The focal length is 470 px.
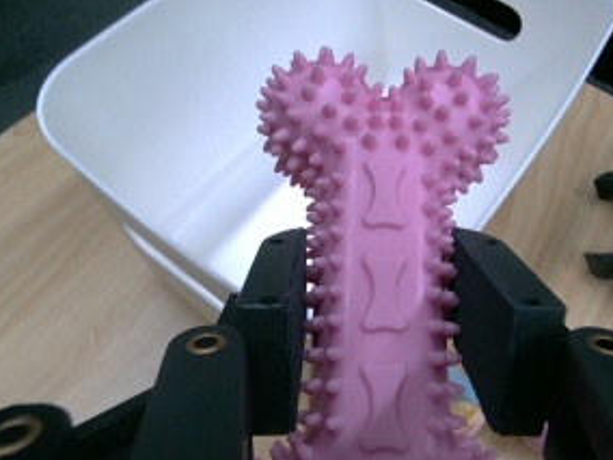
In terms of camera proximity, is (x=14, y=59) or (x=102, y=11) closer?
(x=14, y=59)

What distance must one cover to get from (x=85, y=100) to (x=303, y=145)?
0.166m

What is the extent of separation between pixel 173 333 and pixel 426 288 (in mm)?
250

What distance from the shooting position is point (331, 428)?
0.229 ft

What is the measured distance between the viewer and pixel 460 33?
0.322m

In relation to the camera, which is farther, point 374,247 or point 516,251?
point 516,251

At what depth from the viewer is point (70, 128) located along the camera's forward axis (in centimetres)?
21.2

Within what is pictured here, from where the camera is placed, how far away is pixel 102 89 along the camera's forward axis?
22.4 cm

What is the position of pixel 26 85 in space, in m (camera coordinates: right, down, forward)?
(-0.717, -0.372, 1.248)

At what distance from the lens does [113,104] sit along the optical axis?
0.768 feet

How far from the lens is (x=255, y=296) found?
0.239 ft

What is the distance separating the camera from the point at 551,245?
33.6cm

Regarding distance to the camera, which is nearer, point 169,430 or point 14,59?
point 169,430

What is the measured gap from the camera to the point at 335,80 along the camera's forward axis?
0.090 meters

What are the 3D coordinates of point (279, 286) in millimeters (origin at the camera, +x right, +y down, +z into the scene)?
(-4, 9, 76)

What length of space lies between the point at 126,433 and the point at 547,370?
0.062 metres

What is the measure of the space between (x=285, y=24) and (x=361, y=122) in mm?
252
